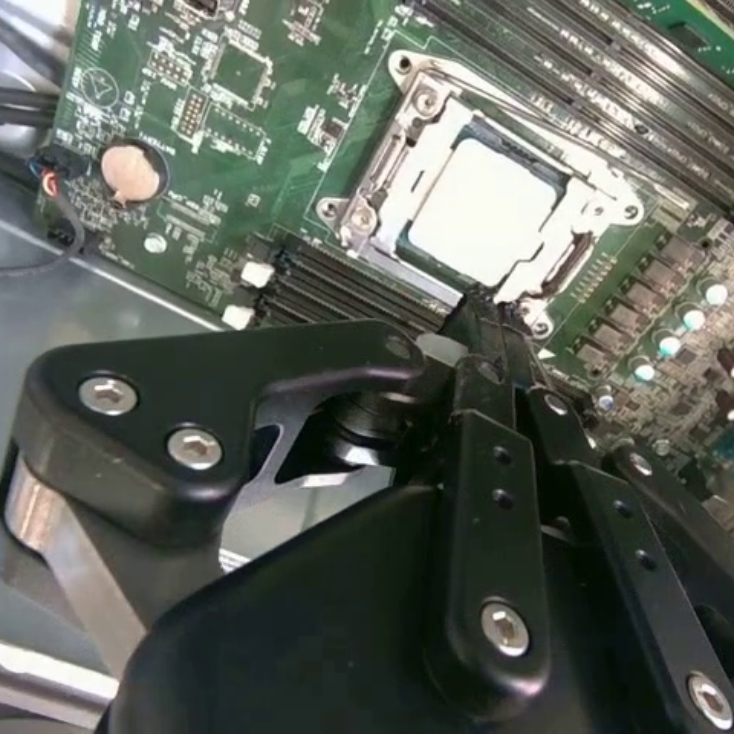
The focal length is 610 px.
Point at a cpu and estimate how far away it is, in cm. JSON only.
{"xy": [483, 208], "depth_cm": 21.1}
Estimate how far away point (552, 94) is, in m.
0.197
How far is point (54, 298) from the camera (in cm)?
20.8
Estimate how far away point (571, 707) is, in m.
0.065
